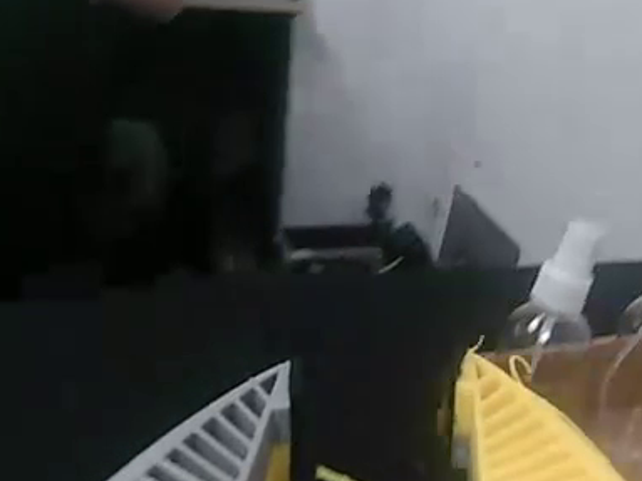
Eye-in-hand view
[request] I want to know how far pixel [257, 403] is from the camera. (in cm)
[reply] 11.9
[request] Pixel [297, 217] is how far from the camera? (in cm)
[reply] 205.9
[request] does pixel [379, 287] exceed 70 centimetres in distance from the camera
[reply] No
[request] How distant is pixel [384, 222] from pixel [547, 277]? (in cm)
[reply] 153.4
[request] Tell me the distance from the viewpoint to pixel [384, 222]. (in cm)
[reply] 188.7
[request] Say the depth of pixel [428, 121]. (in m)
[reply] 1.416
